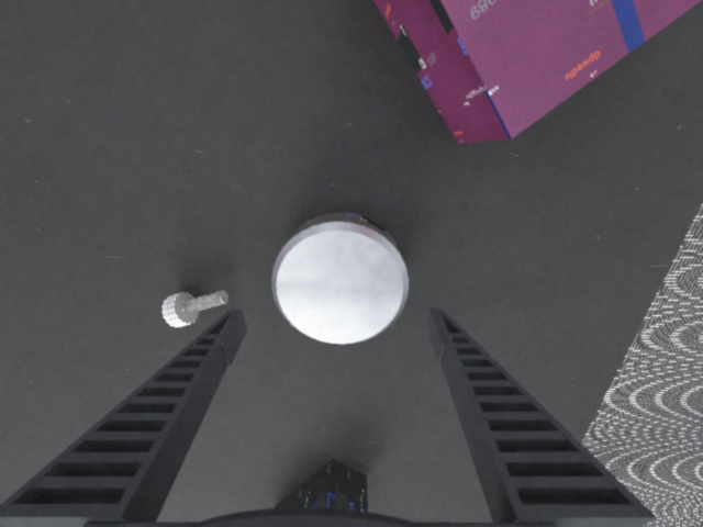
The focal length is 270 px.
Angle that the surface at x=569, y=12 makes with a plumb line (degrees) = 90°
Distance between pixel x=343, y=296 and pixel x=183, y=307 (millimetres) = 118 mm
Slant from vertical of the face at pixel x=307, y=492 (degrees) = 0°
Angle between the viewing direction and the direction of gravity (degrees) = 22°
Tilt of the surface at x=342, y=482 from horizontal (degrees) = 90°
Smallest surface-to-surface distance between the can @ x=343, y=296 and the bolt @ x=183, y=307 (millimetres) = 43 mm
